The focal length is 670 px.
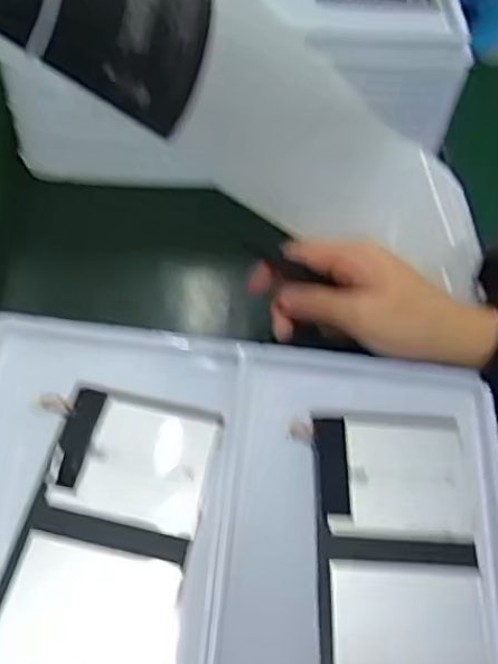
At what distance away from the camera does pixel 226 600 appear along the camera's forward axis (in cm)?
33.7

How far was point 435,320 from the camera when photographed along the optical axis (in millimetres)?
426

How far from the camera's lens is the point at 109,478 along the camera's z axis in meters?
0.37

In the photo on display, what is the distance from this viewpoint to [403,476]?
0.39 meters

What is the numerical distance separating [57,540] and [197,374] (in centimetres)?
13.2

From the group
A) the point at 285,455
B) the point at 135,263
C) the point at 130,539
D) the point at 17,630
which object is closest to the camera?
the point at 17,630

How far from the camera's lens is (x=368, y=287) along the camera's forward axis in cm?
42.1

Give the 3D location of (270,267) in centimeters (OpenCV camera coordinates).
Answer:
(1.4, -4.1, 44.7)

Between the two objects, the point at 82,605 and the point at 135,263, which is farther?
the point at 135,263

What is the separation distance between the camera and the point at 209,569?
347 mm

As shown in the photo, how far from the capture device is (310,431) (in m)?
0.40

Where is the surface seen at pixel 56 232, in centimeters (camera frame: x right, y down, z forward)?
(-13.5, -6.8, 48.1)

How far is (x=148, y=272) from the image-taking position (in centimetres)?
51.9

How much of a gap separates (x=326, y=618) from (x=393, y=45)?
386mm

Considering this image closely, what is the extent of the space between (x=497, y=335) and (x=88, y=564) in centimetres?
28.5

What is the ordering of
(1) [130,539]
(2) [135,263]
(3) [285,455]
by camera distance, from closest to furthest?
1. (1) [130,539]
2. (3) [285,455]
3. (2) [135,263]

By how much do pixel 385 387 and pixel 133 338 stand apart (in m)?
0.16

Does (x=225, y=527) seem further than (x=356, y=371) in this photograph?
No

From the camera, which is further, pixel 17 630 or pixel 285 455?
pixel 285 455

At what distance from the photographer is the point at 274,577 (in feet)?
1.14

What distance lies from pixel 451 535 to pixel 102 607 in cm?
19.8

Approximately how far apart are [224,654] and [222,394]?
0.15 m

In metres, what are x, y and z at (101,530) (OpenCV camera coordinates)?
(-0.081, 0.108, 0.354)
